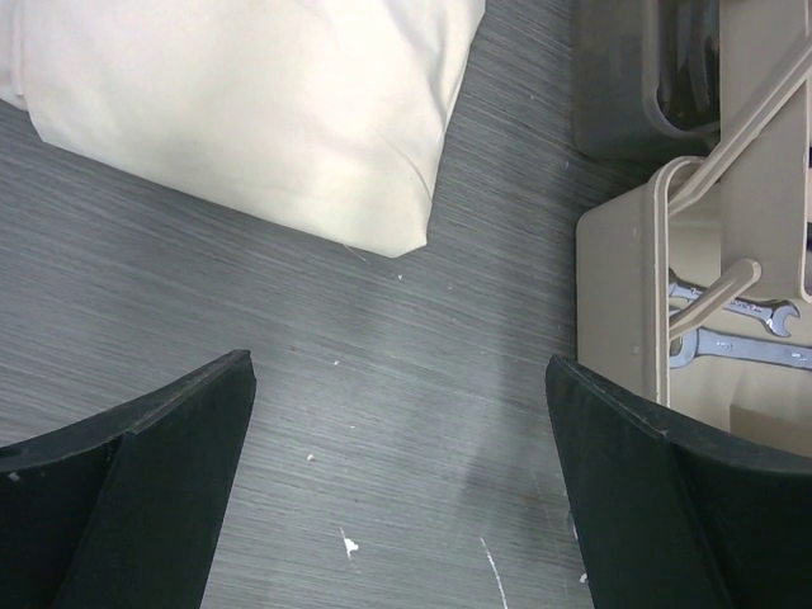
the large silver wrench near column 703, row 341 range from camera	39.5 centimeters
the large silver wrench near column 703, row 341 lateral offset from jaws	right: 24.0 centimeters
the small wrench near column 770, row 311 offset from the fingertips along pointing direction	17.9 centimeters
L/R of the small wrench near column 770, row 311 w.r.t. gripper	right
